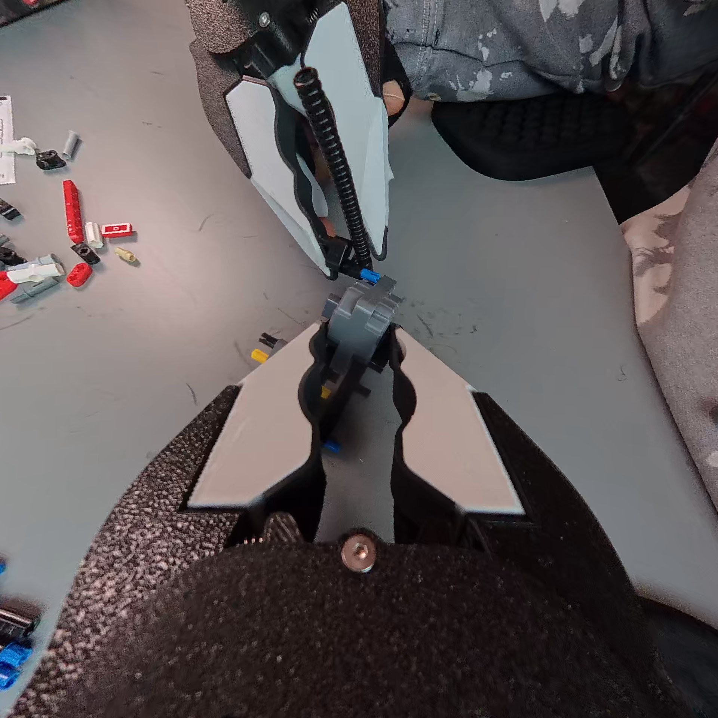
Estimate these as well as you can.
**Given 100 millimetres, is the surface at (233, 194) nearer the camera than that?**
No.

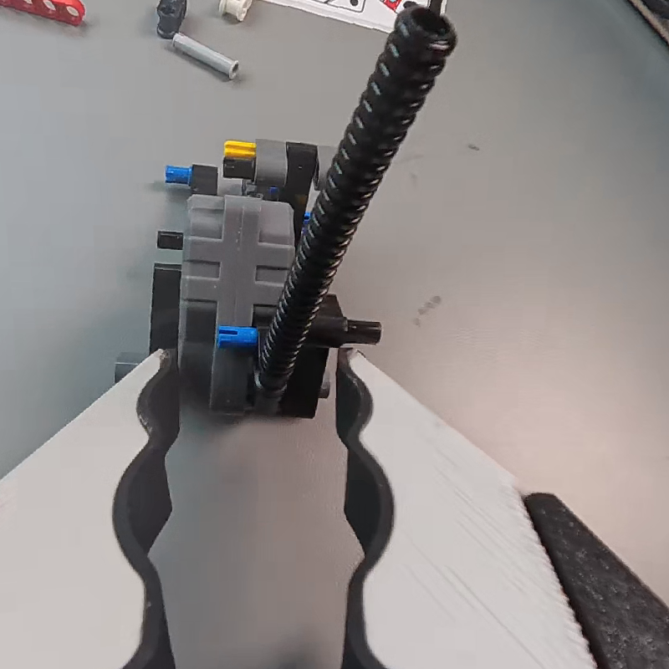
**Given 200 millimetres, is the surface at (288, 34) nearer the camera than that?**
No.

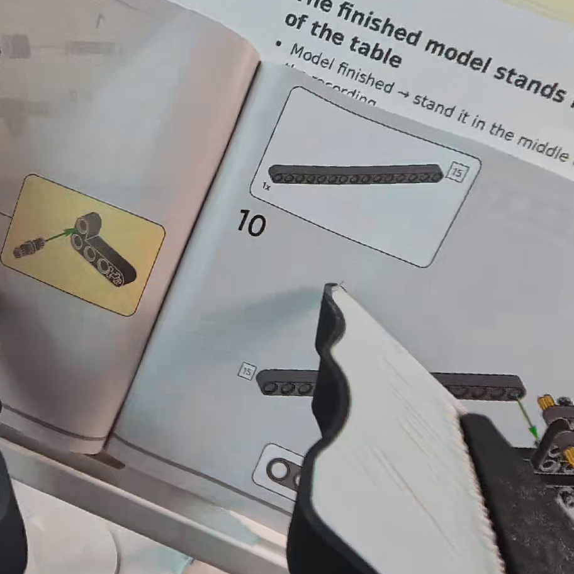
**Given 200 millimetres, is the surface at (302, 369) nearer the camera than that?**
Yes.

